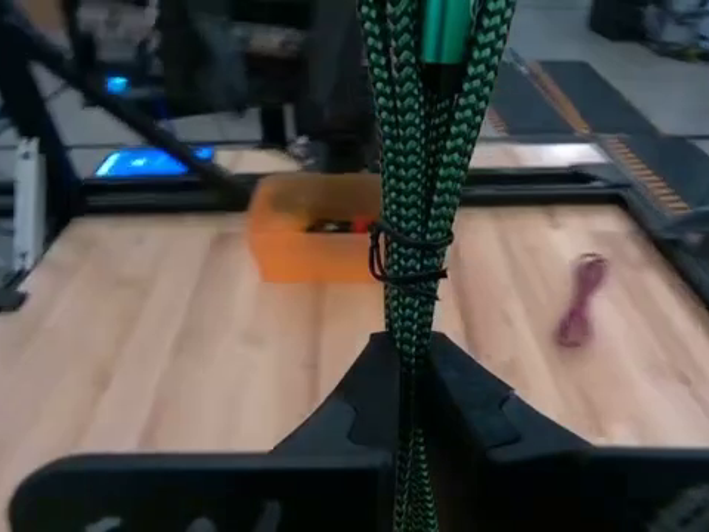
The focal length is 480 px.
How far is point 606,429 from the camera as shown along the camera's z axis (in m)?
0.374

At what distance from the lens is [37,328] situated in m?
0.474

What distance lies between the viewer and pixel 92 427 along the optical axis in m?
0.385

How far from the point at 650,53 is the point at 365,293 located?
460.3 cm

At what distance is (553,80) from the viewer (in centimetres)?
347.2

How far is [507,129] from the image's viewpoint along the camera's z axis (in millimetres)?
2801

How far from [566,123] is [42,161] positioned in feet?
9.607

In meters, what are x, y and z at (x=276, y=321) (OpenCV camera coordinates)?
(-0.076, 0.055, 0.475)

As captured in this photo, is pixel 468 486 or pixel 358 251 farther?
pixel 358 251

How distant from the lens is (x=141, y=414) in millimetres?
394

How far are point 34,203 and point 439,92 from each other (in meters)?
0.616

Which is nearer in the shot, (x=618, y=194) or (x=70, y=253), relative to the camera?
(x=70, y=253)

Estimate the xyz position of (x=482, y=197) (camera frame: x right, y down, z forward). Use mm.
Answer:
(169, -90, 628)

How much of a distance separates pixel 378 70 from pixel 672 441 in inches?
16.22

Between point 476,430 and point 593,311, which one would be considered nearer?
point 476,430

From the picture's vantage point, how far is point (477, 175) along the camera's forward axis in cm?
66.1

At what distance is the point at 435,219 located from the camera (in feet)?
0.285
